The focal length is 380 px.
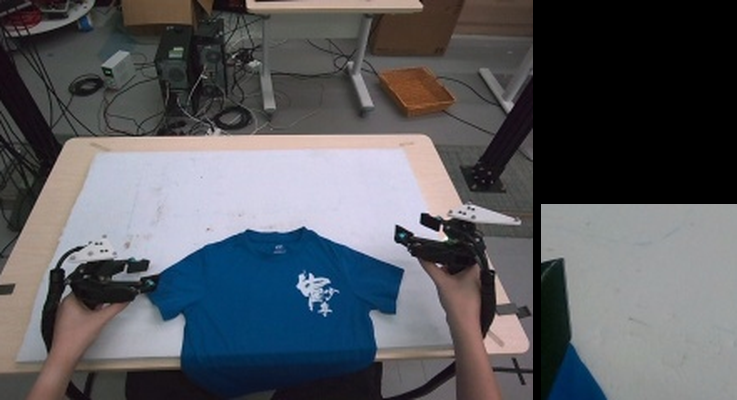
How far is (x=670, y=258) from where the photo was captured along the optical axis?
26.8cm

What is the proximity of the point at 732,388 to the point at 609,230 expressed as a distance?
0.16 m

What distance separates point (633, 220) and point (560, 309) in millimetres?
210

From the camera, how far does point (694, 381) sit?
201mm

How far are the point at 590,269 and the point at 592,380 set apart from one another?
0.10 m

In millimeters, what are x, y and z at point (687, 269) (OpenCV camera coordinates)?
(34, -23, 259)

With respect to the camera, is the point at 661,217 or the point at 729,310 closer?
the point at 729,310

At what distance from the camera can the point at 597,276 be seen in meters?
0.27

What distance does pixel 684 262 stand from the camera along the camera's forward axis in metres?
0.26

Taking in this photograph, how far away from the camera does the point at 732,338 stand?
0.705 ft

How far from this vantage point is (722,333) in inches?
8.60

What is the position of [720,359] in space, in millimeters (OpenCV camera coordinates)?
(45, 31, 207)

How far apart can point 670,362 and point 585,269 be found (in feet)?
0.34

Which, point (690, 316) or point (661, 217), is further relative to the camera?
point (661, 217)

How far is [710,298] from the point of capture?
237 mm

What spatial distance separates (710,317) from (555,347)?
14.2cm

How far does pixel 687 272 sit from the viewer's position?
10.08 inches

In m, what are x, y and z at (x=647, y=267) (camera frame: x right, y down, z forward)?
(0.006, -0.025, 0.266)

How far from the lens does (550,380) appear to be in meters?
0.10

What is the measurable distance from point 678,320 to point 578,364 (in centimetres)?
6.5
